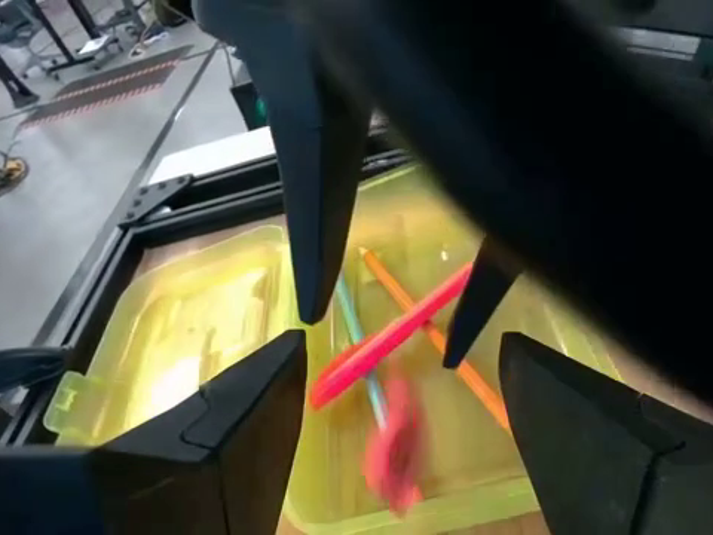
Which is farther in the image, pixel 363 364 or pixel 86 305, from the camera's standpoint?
pixel 86 305

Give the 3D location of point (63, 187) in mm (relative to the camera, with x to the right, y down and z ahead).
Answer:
(-1820, -493, 3018)

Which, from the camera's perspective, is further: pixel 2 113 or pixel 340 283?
pixel 2 113

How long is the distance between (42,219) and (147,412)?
9.910 feet

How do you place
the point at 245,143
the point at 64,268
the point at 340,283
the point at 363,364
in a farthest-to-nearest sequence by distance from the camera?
the point at 64,268 → the point at 245,143 → the point at 340,283 → the point at 363,364

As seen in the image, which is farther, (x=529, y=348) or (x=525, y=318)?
(x=525, y=318)

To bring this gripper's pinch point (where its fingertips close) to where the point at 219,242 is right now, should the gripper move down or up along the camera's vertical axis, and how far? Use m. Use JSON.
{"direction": "up", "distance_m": 0.040}

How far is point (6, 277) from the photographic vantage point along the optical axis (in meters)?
2.406

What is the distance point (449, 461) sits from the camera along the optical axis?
0.710 ft

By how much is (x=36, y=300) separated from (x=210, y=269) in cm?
222.4

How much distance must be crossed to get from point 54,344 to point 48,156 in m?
3.859

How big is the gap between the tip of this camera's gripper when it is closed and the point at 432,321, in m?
0.162

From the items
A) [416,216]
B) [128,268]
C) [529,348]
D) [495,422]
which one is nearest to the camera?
[529,348]

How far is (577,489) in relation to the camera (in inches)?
2.93

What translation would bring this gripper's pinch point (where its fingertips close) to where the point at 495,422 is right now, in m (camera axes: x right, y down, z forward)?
(0.052, 0.053, 0.114)

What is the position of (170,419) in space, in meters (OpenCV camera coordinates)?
(-0.025, 0.021, 0.065)

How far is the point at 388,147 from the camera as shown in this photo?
409 mm

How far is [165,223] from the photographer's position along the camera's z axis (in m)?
0.414

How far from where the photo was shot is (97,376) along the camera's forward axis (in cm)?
30.7

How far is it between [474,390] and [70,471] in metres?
0.216

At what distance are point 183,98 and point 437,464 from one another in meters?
3.797

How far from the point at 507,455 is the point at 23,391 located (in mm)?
314

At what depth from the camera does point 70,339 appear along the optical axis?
1.099ft

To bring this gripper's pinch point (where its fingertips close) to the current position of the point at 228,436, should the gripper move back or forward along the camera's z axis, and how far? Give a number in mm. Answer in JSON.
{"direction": "back", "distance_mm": 48}

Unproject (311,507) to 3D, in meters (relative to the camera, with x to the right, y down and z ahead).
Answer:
(-0.021, 0.110, 0.219)

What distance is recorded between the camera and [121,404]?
0.297 meters

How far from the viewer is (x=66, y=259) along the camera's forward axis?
2.360 m
